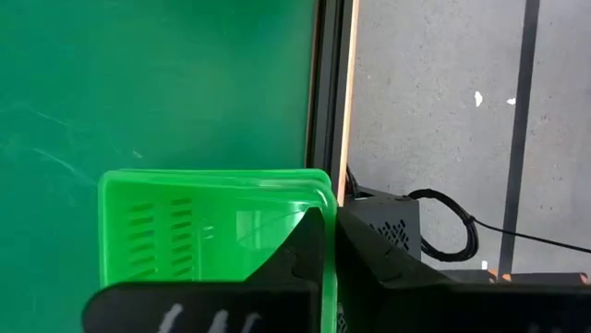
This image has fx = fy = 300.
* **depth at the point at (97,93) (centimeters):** 19.2
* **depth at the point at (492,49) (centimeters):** 124.8
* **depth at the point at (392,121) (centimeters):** 115.1
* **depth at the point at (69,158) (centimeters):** 19.0
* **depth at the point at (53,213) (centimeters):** 18.9
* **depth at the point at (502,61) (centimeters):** 126.2
